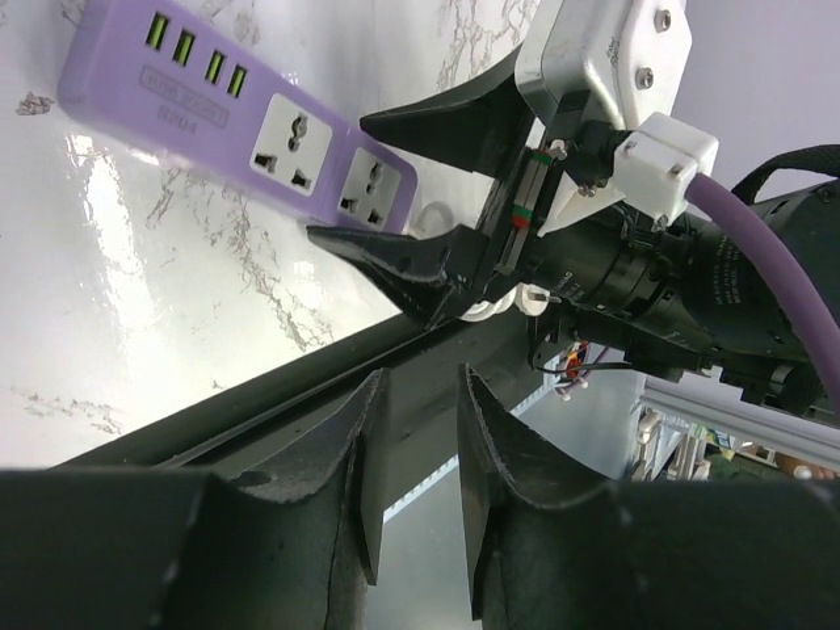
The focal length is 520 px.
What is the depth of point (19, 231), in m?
0.185
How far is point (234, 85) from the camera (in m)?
0.201
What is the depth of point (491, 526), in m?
0.076
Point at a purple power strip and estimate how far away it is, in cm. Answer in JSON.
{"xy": [152, 78], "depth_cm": 18.0}
